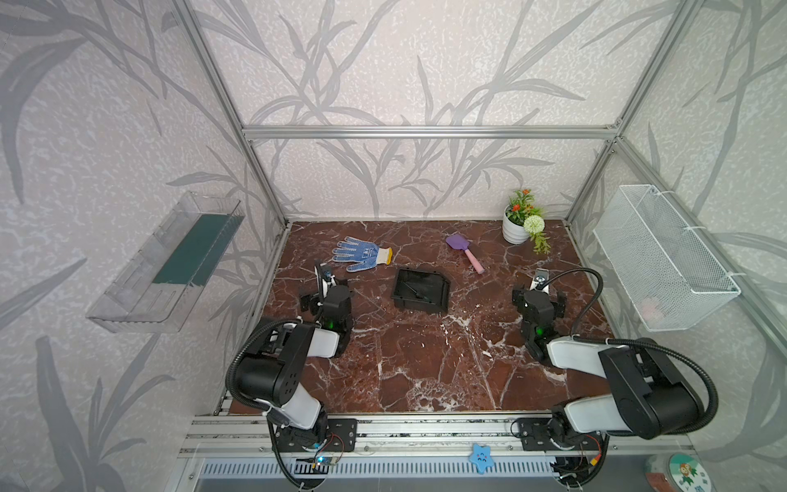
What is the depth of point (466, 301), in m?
1.002
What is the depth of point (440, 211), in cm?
125.5
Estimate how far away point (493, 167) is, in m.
1.100
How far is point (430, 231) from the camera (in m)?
1.195
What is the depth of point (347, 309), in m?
0.746
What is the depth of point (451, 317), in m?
0.964
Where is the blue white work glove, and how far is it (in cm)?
(364, 255), 111.7 cm
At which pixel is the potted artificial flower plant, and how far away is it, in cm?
(524, 221), 103.8 cm
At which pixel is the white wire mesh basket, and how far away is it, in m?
(668, 273), 0.656 m
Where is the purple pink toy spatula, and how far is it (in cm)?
(455, 240), 116.9 cm
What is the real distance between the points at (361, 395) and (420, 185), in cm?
74.0
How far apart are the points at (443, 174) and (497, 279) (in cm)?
43.2
